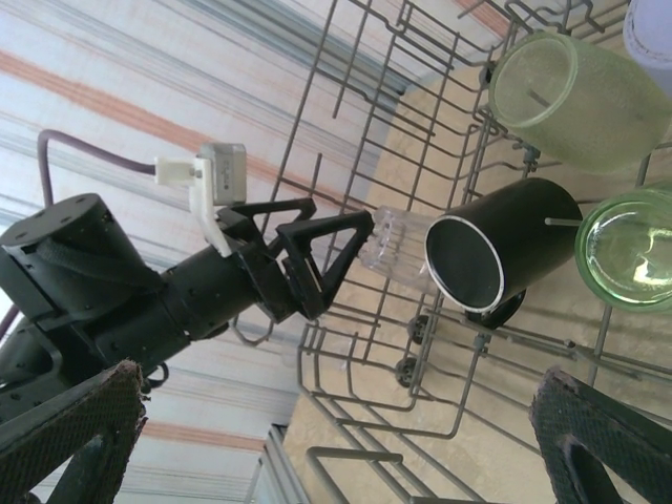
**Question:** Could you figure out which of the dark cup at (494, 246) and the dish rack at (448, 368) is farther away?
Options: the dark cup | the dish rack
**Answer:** the dish rack

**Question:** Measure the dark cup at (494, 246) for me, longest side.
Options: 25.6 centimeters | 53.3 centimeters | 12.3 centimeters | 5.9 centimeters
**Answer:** 12.3 centimeters

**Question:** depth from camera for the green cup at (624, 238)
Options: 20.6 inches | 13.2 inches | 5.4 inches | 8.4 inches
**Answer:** 8.4 inches

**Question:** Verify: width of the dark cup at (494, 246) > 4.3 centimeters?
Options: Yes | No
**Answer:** Yes

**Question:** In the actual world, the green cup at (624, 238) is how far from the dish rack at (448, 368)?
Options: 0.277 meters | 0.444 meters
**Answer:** 0.277 meters

